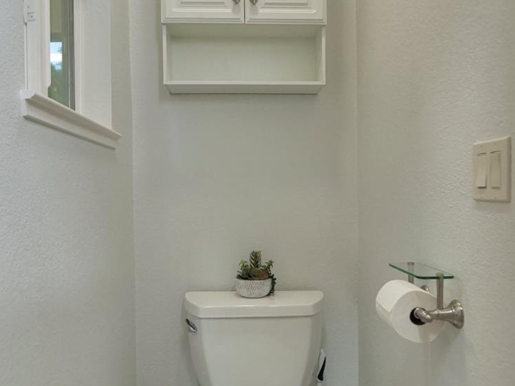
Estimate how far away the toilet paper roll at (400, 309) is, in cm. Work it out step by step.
Edge pixels: (375, 307), (436, 307)
True span: about 13.8 cm
Span in the image = 436 - 375 = 61 px
Focal length: about 420 px
Distance = focal length * true span / span in the image = 420 * 13.8 / 61 = 95.0 cm
